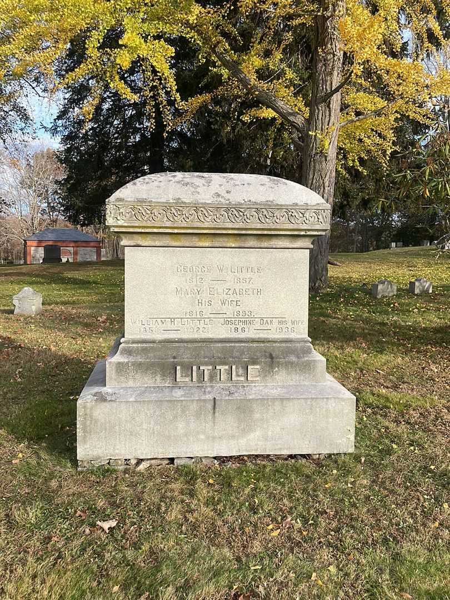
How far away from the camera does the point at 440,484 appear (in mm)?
3115

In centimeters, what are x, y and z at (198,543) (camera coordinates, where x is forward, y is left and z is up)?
(246, 15, -140)

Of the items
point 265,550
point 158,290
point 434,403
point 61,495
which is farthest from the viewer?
point 434,403

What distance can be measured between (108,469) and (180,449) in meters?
0.57

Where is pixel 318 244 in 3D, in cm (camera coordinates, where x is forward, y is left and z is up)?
(1167, -255, 153)

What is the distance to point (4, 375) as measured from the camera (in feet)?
18.2

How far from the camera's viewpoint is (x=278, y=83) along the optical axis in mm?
11758

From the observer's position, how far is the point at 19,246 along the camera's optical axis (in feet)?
204

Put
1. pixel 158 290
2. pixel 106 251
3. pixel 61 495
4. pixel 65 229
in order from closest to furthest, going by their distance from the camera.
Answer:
pixel 61 495 → pixel 158 290 → pixel 65 229 → pixel 106 251

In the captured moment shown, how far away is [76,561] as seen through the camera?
7.57 ft

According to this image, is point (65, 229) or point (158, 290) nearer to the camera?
point (158, 290)

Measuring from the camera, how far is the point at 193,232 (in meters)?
3.50

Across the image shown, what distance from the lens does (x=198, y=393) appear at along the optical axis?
345 cm

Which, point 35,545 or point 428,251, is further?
point 428,251

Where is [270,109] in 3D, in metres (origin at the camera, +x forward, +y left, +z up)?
(11.84, -1.27, 5.30)

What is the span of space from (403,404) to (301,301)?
192 centimetres

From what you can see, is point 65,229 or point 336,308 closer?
point 336,308

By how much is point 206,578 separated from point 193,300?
2069 millimetres

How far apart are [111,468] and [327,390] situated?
72.5 inches

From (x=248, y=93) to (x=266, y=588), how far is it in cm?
1210

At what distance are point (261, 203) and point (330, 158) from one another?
8.43 m

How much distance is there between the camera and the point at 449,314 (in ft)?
30.4

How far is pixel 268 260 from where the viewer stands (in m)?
3.71
